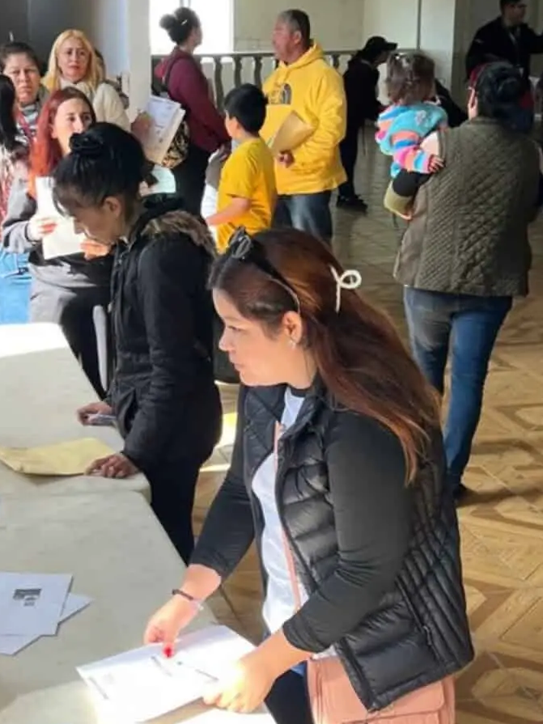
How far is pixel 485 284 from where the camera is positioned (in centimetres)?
423

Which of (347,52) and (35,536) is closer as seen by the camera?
(35,536)

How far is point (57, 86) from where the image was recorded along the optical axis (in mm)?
5457

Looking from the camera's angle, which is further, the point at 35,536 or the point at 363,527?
the point at 35,536

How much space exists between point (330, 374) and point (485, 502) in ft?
9.86

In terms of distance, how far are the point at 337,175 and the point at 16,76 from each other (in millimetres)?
1984

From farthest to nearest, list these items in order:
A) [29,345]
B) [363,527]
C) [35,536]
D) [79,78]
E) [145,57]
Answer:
[145,57], [79,78], [29,345], [35,536], [363,527]

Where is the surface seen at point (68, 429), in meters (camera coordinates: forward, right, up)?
(3.09, -0.49, -0.16)

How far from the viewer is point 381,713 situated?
1.90 meters

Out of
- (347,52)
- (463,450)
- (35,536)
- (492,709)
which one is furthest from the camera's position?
(347,52)

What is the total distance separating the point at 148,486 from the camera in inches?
108

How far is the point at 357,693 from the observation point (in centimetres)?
187

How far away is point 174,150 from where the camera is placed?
6.43 metres

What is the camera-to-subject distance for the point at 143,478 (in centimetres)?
274

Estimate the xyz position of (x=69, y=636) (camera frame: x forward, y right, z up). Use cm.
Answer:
(202, -32, -44)

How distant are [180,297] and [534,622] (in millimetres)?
1685

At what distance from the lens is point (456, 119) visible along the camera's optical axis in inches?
410

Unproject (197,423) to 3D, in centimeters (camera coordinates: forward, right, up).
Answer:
(285, -17, -14)

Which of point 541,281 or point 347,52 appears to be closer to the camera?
point 541,281

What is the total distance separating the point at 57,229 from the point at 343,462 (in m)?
2.37

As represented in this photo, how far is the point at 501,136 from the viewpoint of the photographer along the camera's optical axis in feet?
13.8

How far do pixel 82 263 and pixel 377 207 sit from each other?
25.2 feet

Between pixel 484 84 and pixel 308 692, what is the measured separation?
8.60 ft
